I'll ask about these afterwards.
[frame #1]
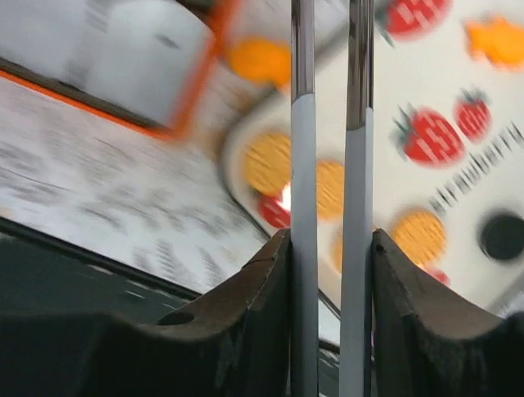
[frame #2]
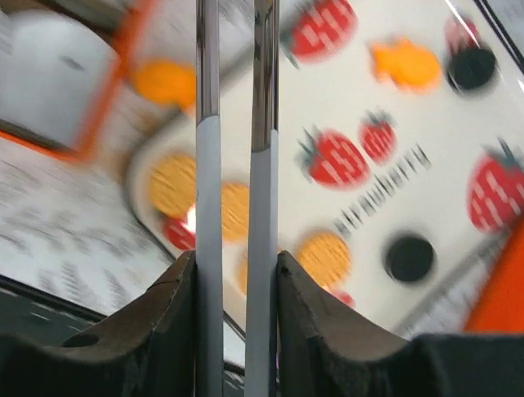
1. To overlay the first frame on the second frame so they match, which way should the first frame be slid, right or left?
left
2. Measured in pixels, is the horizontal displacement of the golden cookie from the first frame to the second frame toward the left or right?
left
